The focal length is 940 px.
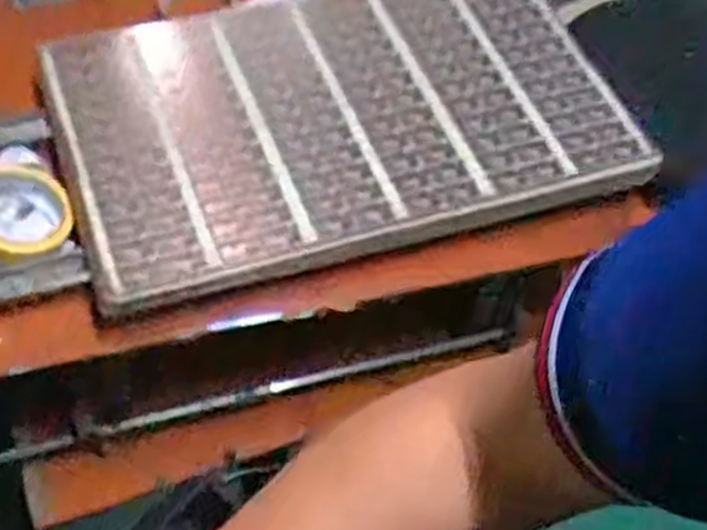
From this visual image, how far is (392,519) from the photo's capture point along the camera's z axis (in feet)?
1.31

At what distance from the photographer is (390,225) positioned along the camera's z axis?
81.7 cm

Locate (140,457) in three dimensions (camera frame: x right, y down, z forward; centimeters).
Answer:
(-22.2, 19.9, 96.4)

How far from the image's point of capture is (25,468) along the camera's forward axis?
93.0 centimetres

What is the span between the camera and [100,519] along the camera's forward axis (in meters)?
0.97

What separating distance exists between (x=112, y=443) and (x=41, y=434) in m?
0.07

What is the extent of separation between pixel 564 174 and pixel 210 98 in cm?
33.5

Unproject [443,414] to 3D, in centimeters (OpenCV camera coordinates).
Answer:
(3.7, 6.3, 40.1)

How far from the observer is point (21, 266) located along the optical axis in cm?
76.5

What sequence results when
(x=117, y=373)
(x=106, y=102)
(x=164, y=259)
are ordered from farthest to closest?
(x=117, y=373) → (x=106, y=102) → (x=164, y=259)

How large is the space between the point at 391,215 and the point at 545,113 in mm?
214

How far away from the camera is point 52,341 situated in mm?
756

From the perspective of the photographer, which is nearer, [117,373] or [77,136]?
[77,136]

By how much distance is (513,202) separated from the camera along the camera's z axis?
0.87 meters

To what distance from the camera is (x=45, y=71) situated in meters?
0.88

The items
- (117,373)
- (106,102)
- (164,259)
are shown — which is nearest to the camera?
(164,259)

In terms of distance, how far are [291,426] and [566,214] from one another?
36.4cm

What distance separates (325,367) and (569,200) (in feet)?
0.99

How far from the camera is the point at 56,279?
0.76m

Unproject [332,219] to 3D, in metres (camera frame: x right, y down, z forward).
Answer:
(-0.019, -0.039, 0.806)

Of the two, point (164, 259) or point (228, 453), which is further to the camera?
point (228, 453)

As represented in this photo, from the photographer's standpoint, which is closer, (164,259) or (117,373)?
(164,259)

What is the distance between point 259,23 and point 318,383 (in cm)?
38.3
